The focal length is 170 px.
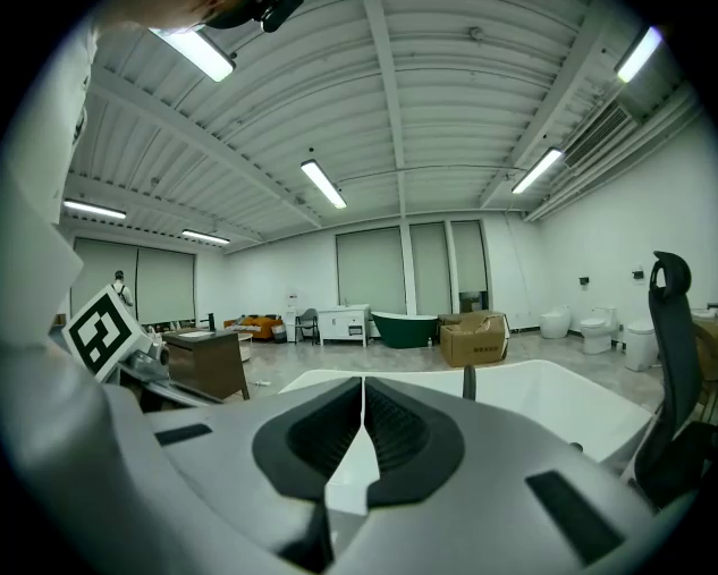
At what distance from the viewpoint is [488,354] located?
1.87 metres

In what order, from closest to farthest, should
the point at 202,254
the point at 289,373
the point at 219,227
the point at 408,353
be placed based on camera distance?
the point at 289,373 < the point at 408,353 < the point at 219,227 < the point at 202,254

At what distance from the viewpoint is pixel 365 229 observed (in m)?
4.04

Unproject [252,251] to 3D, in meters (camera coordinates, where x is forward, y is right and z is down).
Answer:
(4.754, -3.290, -1.127)

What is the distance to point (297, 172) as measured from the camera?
231.3 centimetres

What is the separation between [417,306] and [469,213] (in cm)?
251.3

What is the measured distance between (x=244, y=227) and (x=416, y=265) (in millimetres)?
4413

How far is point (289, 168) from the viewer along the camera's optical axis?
217.4cm

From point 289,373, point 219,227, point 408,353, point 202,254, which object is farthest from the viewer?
point 202,254

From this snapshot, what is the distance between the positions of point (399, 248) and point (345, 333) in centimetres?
229.3

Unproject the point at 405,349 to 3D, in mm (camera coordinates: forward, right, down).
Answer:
(2981, 853, 1147)

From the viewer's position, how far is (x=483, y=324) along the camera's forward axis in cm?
195.5

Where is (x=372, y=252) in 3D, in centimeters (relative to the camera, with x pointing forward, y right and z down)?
(404.9, 32.6, -84.4)

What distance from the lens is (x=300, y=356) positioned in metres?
2.99

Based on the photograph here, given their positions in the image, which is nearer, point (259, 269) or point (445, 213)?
point (445, 213)

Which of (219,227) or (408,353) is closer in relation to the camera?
(408,353)

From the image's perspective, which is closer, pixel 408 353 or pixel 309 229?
pixel 408 353

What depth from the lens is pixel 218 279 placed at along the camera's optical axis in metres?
4.76

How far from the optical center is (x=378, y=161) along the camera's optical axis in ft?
7.26

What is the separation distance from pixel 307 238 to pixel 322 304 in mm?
1767

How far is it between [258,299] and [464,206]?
587.5cm

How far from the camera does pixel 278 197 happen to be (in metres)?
2.61

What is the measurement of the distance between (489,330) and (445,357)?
764mm
